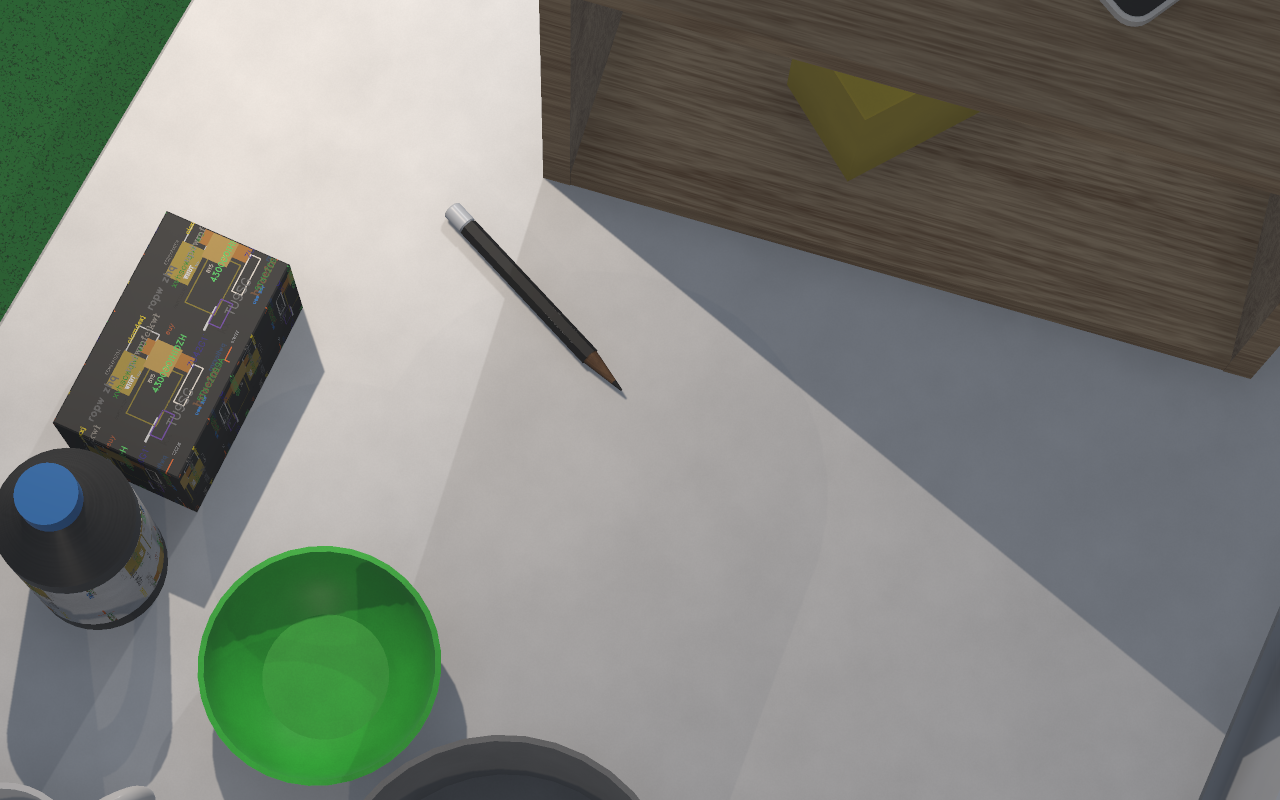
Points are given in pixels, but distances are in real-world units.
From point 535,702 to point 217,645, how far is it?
0.165 metres

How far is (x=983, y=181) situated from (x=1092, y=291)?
0.277 ft

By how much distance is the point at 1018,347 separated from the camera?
1.376m

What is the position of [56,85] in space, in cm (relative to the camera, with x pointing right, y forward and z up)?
(-47.0, 205.3, 25.3)

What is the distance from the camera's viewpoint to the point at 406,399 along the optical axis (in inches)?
53.48

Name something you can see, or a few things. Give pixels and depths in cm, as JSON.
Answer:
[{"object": "box", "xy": [181, 360], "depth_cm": 128.8}, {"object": "pencil", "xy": [528, 291], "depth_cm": 136.7}]

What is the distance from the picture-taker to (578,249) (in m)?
1.385

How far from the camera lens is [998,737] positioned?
4.314 feet

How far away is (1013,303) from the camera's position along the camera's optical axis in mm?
1372

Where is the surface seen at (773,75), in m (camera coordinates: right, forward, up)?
(0.073, 1.401, 0.178)

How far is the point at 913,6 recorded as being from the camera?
3.799ft

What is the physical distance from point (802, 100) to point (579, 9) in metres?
0.208

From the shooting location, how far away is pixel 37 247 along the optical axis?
79.24 inches

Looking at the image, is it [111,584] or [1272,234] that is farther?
[1272,234]

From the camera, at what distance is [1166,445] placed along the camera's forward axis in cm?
136.3

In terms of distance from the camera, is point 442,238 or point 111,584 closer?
point 111,584

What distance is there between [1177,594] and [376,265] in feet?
1.514
